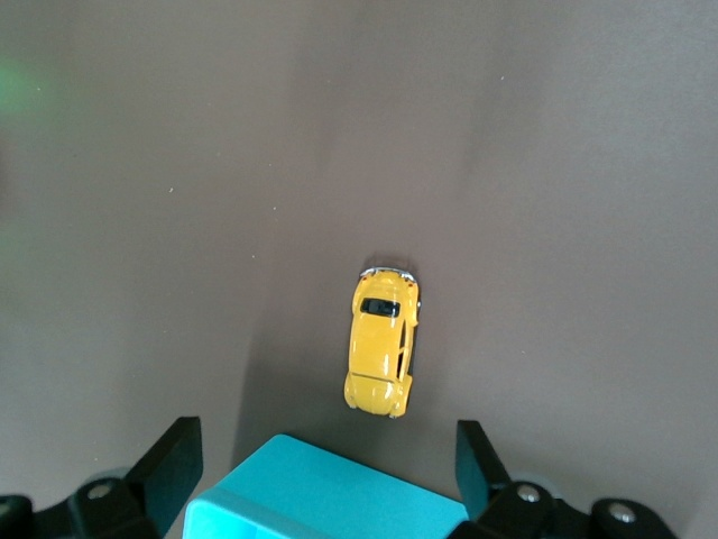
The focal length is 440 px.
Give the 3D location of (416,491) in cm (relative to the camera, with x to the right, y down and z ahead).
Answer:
(4.1, 16.6, 32.5)

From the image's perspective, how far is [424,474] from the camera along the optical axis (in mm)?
332

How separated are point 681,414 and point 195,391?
1.203 ft

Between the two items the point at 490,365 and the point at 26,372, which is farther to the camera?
the point at 26,372

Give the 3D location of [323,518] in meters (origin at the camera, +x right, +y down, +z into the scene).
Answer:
(-0.024, 0.156, 0.272)

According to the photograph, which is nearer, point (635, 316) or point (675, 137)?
point (675, 137)

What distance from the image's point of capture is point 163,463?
0.121m

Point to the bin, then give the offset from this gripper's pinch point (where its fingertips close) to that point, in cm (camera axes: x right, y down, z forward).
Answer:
(325, 494), offset (-1.4, 9.3, 13.1)

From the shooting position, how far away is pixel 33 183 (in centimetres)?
39.5

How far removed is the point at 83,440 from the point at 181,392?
0.460 feet

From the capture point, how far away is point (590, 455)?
0.295 metres

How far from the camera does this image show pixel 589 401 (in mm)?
289

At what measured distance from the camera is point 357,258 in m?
0.319

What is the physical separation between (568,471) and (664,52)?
272 mm

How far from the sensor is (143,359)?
392 millimetres

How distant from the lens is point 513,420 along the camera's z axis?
0.306m

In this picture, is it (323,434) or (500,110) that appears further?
(323,434)

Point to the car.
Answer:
(383,341)

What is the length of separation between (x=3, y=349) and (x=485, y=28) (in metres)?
0.531
